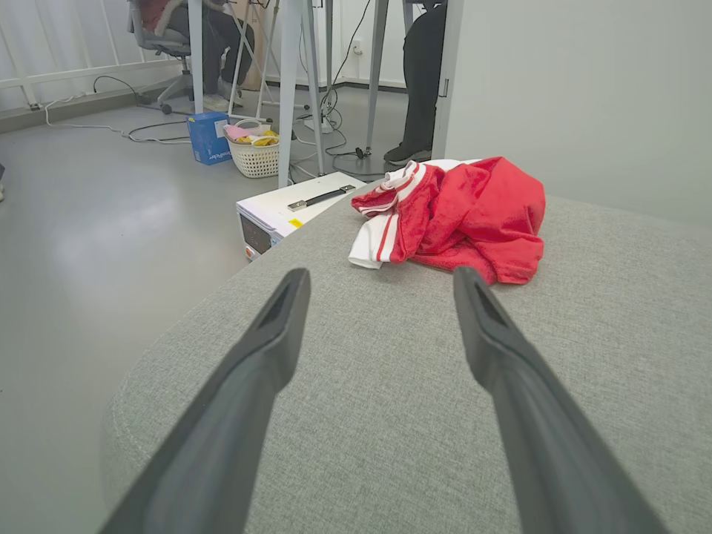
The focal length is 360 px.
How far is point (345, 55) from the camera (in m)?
2.59
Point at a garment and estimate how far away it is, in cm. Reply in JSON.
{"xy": [464, 214], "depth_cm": 31.5}
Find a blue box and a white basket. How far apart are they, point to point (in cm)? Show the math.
Blue box: at (208, 137), depth ≈ 142.3 cm
White basket: at (256, 156), depth ≈ 130.6 cm
Difference in the image plane ≈ 25.3 cm
Depth difference = 142.3 - 130.6 = 11.7 cm
Total distance = √(difference in the image plane² + depth difference²) = √(25.3² + 11.7²) = 27.9 cm
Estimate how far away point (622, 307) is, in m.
0.27
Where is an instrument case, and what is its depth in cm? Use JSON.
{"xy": [297, 204], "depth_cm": 82.8}
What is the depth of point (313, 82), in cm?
125.5
